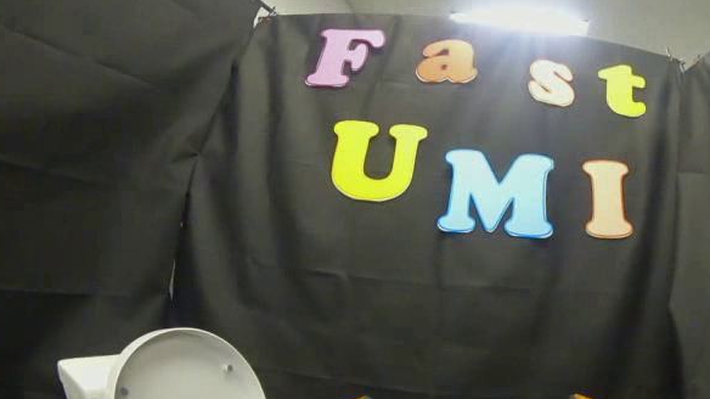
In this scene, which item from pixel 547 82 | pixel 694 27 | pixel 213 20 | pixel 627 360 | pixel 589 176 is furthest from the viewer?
pixel 694 27

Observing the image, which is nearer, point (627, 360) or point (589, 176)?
point (627, 360)

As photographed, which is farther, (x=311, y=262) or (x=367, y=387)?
(x=311, y=262)

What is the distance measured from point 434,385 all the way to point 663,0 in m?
3.17

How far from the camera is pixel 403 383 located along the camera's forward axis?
1.00m

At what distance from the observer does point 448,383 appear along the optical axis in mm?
955

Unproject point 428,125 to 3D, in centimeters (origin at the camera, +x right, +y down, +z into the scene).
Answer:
(23.4, -28.3, 129.4)

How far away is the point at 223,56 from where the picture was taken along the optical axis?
1486 millimetres

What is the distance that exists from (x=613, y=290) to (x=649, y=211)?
1.051 ft

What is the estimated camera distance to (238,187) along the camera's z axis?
1317 millimetres

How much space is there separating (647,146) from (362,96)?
1.02m

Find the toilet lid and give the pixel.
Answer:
(190, 397)

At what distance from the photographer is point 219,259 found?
1.25 m

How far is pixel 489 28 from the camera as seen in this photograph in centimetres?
141.5

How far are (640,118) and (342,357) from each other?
1345 millimetres

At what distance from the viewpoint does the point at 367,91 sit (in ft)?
4.66

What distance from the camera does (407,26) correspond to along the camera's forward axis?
4.997 feet

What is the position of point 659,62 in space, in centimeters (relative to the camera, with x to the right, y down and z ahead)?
(116.3, -70.0, 118.6)
